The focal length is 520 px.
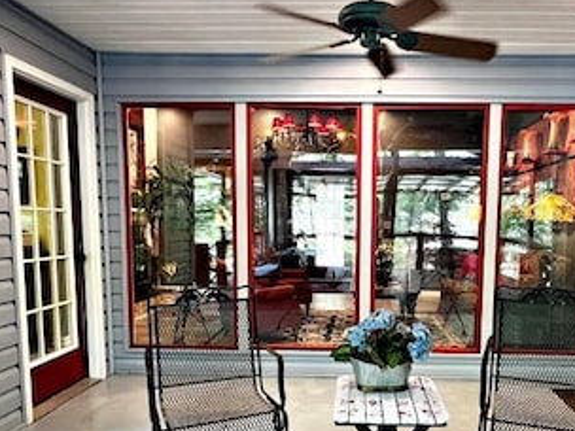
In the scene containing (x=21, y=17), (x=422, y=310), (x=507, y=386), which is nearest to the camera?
(x=507, y=386)

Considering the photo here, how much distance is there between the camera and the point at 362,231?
4.22 meters

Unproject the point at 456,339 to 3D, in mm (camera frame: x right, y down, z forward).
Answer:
(1428, 1042, 4097)

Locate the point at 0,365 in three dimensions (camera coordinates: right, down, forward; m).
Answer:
(-1.62, 0.89, 3.18)

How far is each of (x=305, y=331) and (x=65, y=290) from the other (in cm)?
185

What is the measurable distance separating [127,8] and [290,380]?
2.81 m

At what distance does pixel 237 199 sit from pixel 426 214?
1546mm

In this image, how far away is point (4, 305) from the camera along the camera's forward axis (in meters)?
3.26

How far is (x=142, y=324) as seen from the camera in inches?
175

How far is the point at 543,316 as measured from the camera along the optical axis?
11.0 ft

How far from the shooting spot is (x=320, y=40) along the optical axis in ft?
13.0

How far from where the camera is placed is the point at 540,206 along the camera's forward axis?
3.99 metres

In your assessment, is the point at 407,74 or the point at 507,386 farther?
the point at 407,74

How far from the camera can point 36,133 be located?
3.90 metres

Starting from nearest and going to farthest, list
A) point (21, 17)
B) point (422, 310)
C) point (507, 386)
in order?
1. point (507, 386)
2. point (21, 17)
3. point (422, 310)

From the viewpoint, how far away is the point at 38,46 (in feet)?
12.3

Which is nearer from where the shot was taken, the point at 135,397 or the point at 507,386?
the point at 507,386

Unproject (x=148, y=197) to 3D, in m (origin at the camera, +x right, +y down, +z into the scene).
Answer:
(-1.09, -0.11, 4.51)

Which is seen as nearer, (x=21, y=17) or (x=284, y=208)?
(x=21, y=17)

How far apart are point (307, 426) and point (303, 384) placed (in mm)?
846

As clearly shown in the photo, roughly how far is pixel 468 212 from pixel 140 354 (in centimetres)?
294

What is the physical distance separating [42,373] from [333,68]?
120 inches

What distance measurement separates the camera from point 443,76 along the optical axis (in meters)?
4.06
